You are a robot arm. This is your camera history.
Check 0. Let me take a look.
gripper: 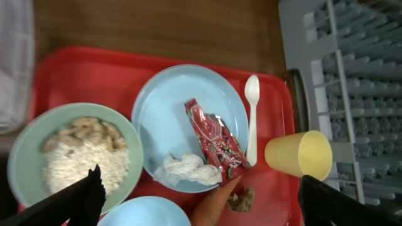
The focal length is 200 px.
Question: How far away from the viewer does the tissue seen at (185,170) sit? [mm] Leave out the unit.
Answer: 261

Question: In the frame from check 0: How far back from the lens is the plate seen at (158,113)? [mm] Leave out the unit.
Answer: 294

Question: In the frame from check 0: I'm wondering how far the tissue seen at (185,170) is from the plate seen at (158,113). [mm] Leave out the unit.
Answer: 91

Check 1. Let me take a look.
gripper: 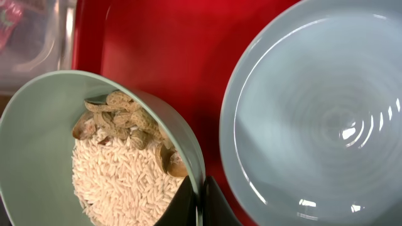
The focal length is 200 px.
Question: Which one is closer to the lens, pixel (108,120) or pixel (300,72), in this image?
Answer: pixel (108,120)

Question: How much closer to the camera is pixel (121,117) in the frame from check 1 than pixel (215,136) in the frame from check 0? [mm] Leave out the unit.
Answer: 190

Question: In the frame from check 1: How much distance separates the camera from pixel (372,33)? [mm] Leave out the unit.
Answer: 139

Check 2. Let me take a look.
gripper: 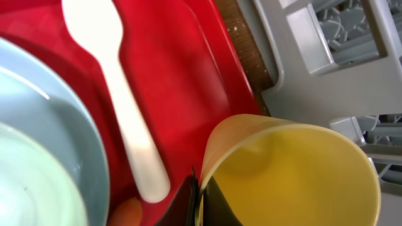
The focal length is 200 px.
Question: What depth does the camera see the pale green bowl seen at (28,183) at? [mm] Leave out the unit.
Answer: 118

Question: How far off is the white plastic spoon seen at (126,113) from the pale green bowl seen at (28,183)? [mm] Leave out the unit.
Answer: 68

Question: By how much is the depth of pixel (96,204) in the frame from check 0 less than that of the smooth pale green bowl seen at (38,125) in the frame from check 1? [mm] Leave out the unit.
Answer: 25

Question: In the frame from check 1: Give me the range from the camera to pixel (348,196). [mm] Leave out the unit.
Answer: 158

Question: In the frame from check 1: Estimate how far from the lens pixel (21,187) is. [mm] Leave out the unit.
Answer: 114

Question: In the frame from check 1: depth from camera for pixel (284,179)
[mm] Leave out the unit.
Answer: 158

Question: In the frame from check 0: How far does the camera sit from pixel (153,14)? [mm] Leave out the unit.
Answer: 319

